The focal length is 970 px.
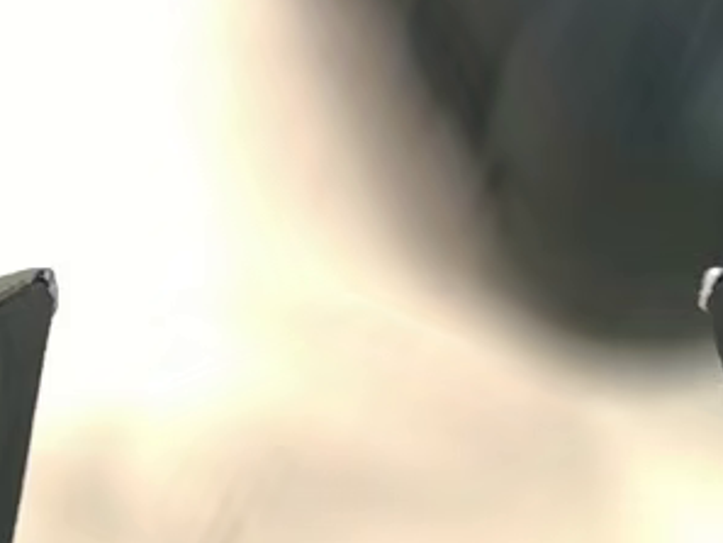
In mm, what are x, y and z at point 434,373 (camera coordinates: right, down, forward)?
(12, 17, 162)

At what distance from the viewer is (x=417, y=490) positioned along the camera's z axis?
5.94 inches

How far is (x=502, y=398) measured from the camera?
158 millimetres

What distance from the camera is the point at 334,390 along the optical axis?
0.530ft

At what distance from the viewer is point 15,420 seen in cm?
9.0

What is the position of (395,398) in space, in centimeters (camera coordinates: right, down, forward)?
(0.5, 2.1, 16.0)

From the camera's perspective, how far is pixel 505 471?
15.1 centimetres

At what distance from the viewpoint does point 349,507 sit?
0.492 ft

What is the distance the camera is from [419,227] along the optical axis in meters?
0.176

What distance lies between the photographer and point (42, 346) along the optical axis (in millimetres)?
100

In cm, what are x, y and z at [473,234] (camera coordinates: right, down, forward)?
(2.0, -0.7, 17.4)

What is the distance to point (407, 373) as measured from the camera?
0.162 meters
